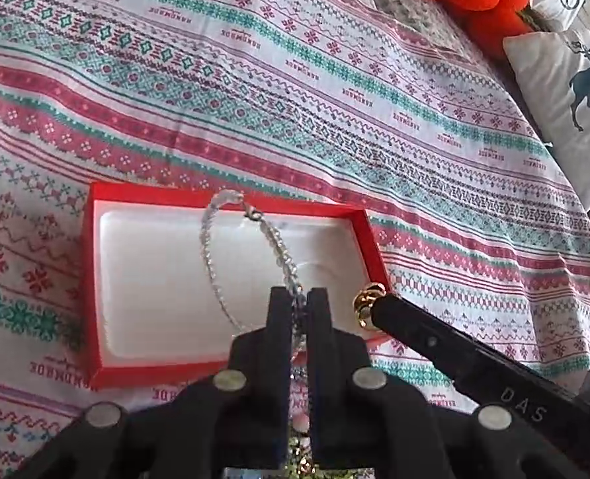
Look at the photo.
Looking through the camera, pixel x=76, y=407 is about 18 cm away.
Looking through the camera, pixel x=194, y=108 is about 28 cm away.
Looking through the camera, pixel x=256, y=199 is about 23 cm away.
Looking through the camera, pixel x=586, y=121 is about 63 cm away.
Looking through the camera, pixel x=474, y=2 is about 65 cm away.
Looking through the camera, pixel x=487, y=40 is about 72 cm away.
